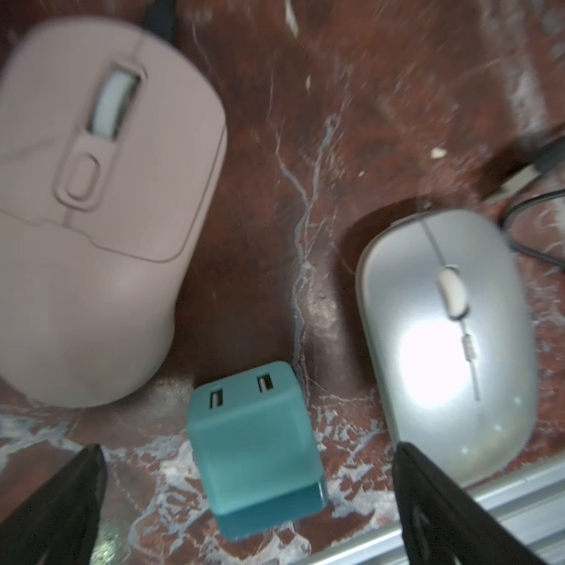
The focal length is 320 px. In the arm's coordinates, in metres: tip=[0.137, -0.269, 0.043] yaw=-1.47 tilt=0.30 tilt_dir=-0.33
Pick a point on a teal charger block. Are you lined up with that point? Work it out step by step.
Teal charger block: at (258, 460)
Going straight down, the gripper lands at: (245, 443)
Error right in the image ≈ 0.004 m
Error up in the image ≈ -0.005 m
Image right, in the arm's axes = (cos(yaw), sin(yaw)) = (cos(-1.47), sin(-1.47)) = (0.101, -0.995)
Image up, in the arm's axes = (-sin(yaw), cos(yaw)) = (0.995, 0.101)
Move = error right × image right + error up × image up = 0.004 × (0.101, -0.995) + (-0.005) × (0.995, 0.101) = (-0.005, -0.004) m
New position = tip + move = (0.137, -0.269) + (-0.005, -0.004) = (0.132, -0.273) m
Distance to move = √((-0.005)² + (-0.004)²) = 0.006 m
Lined up (within 0.02 m)? 0.006 < 0.02, so yes
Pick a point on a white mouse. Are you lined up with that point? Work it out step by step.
White mouse: at (101, 149)
Going straight down, the gripper lands at: (245, 443)
Error right in the image ≈ -0.035 m
Error up in the image ≈ 0.082 m
Image right, in the arm's axes = (cos(yaw), sin(yaw)) = (cos(-1.47), sin(-1.47)) = (0.101, -0.995)
Image up, in the arm's axes = (-sin(yaw), cos(yaw)) = (0.995, 0.101)
Move = error right × image right + error up × image up = -0.035 × (0.101, -0.995) + 0.082 × (0.995, 0.101) = (0.078, 0.043) m
New position = tip + move = (0.137, -0.269) + (0.078, 0.043) = (0.215, -0.226) m
Distance to move = √(0.078² + 0.043²) = 0.089 m
Lined up (within 0.02 m)? 0.089 ≥ 0.02, so no
